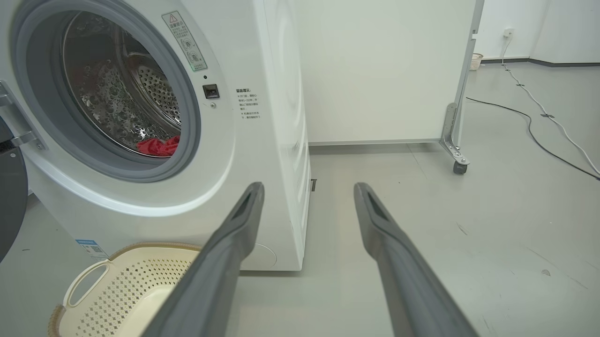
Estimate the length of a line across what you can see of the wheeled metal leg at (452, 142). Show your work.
Actual size ≈ 24.7 cm
Edge pixels: (446, 112), (459, 174)
Size in pixels = √((459 − 446)² + (174 − 112)²) = 63 px
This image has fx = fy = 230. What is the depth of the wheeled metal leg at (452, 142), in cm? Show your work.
Depth = focal length × actual size / size in pixels = 230 × 24.7 / 63 = 90.2 cm
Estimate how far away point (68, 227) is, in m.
0.52
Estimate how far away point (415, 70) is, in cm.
80.3
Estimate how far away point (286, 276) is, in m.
0.56
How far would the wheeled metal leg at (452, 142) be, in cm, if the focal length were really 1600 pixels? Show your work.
Depth = focal length × actual size / size in pixels = 1600 × 24.7 / 63 = 627.3 cm
